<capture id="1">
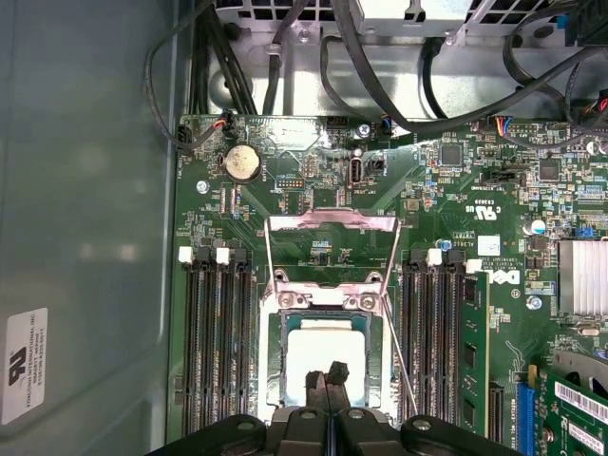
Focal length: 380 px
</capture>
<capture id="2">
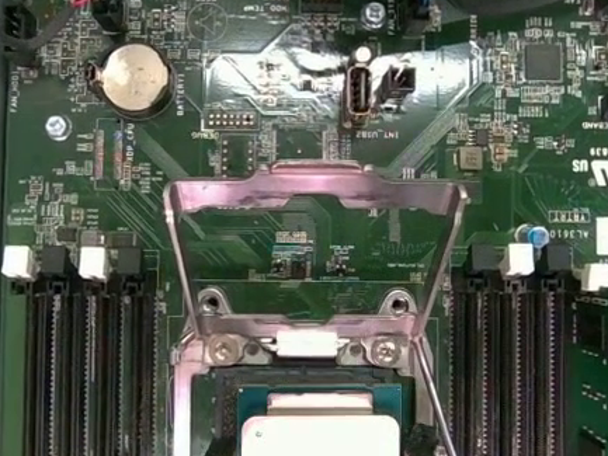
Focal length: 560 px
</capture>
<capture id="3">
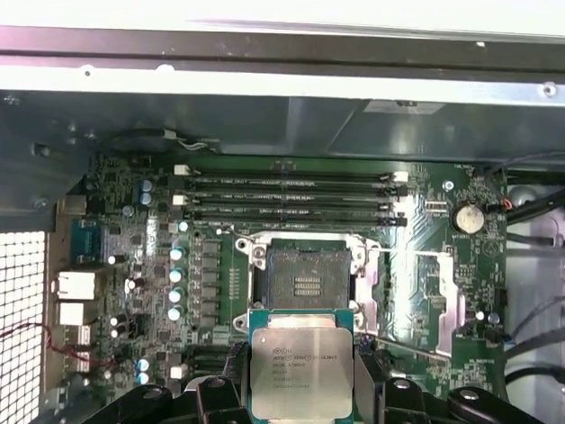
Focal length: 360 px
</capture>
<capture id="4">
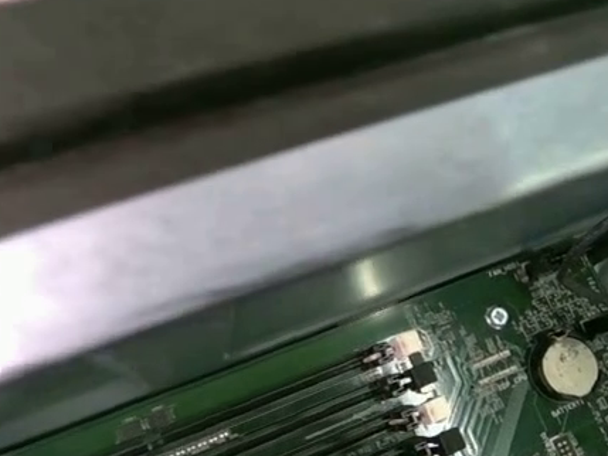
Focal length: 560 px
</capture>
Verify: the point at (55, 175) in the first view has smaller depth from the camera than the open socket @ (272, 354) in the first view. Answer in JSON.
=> {"result": true}
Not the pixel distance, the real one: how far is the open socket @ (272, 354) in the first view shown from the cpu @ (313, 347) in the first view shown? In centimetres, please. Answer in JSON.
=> {"result_cm": 2.5}
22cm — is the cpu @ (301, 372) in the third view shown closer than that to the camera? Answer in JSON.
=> {"result": true}
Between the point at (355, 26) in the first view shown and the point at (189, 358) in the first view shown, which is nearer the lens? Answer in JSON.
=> {"result": "point at (355, 26) in the first view shown"}
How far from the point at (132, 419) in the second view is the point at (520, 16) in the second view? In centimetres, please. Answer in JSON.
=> {"result_cm": 16.9}
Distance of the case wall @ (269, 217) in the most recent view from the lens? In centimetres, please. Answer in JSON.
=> {"result_cm": 2.9}
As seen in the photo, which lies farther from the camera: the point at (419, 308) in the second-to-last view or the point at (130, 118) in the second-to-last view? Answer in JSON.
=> {"result": "point at (419, 308) in the second-to-last view"}
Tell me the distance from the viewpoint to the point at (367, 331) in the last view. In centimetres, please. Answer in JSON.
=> {"result_cm": 18.0}
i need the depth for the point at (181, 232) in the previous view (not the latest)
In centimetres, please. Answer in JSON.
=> {"result_cm": 25.4}
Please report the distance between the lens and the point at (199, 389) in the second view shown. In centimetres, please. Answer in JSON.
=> {"result_cm": 16.2}
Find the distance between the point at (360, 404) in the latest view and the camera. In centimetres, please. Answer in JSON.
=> {"result_cm": 17.1}
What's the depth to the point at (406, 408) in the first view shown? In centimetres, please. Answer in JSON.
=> {"result_cm": 21.5}
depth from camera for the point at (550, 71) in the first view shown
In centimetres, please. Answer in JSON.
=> {"result_cm": 20.4}
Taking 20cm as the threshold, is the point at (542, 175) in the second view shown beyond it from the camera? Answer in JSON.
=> {"result": false}
